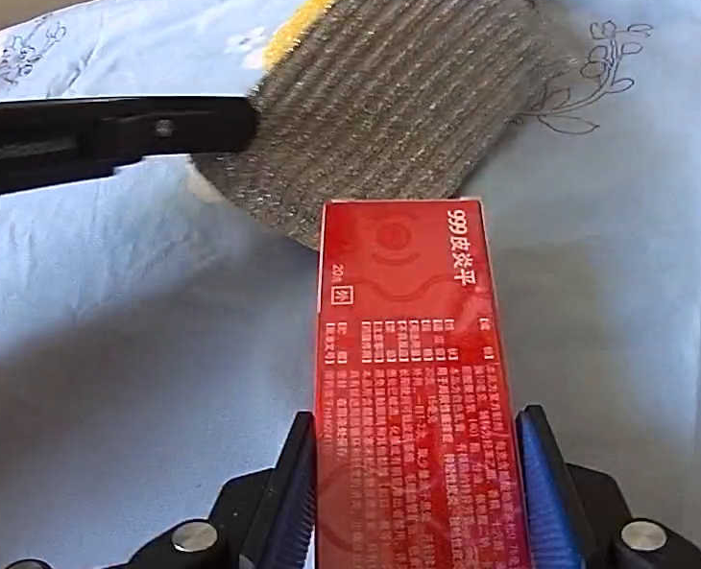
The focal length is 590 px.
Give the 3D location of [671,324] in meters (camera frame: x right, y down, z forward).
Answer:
(0.089, 0.012, 0.147)

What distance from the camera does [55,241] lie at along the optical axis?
0.750 feet

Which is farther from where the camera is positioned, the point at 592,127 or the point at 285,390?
the point at 592,127

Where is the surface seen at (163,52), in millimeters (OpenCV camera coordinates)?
(-107, -128, 302)

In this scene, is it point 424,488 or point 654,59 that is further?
point 654,59

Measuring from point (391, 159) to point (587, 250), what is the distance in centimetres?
7.1

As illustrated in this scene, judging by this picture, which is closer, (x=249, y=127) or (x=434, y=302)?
(x=434, y=302)

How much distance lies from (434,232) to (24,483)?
149 mm

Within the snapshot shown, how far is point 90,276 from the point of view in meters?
0.21

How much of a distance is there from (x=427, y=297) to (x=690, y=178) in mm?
113

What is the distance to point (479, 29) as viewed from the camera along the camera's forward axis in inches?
7.71

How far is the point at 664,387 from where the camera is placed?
13.7 centimetres

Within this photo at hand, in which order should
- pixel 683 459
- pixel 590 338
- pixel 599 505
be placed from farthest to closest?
pixel 590 338
pixel 683 459
pixel 599 505

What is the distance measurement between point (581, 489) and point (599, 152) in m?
0.14

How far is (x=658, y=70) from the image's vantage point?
0.20 metres

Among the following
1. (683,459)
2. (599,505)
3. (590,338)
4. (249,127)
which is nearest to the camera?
(599,505)

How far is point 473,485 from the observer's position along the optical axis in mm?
103

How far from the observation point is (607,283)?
0.527 ft

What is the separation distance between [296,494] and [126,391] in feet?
0.33

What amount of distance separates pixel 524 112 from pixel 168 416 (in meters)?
0.17

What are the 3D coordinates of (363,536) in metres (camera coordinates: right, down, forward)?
(0.002, 0.045, 0.099)

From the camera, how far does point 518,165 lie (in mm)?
197

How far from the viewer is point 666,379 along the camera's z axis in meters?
0.14
